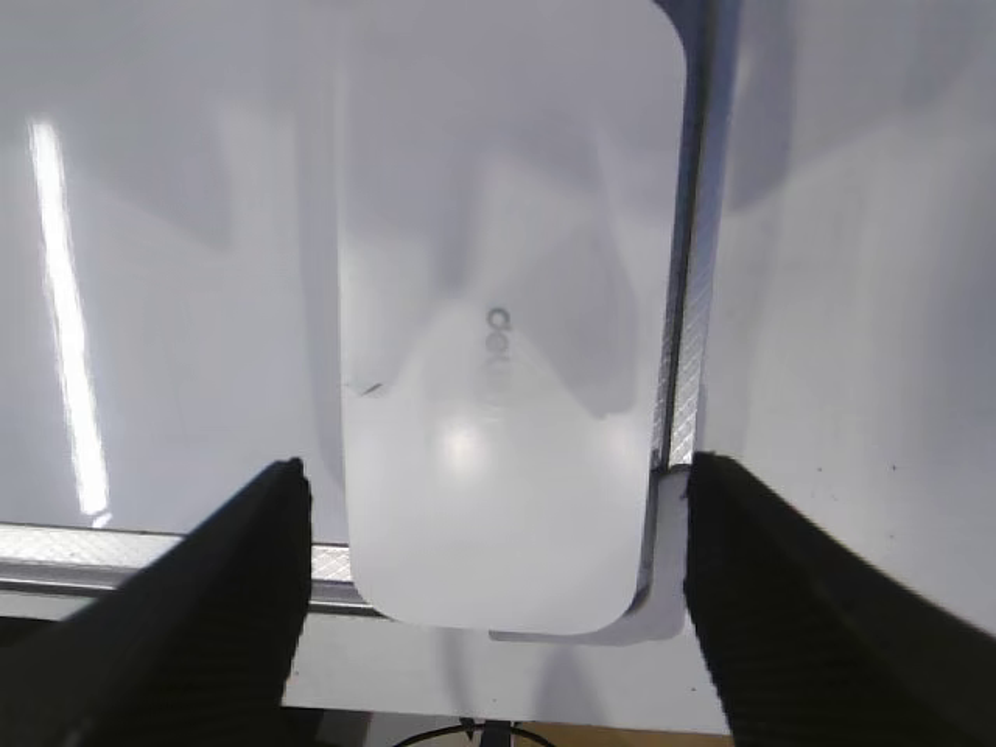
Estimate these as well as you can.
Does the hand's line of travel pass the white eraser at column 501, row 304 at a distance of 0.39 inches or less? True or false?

False.

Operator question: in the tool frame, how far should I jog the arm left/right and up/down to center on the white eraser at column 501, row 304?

Right by 2 millimetres and up by 22 millimetres.

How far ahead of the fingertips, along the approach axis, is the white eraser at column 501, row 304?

Approx. 32 millimetres.

